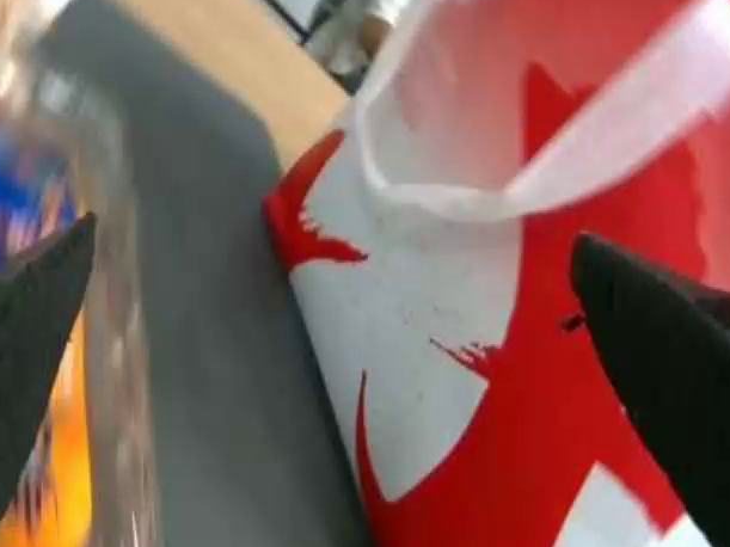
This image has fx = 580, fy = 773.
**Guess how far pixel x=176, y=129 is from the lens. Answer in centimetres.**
40.6 cm

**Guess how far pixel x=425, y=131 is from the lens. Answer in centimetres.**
28.2 cm

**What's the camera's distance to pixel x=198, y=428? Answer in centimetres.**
26.6 cm

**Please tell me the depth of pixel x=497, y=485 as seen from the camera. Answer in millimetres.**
258 mm

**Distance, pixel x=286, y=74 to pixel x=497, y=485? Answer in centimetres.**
51.8 cm

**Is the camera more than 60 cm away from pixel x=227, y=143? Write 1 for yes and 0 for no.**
0

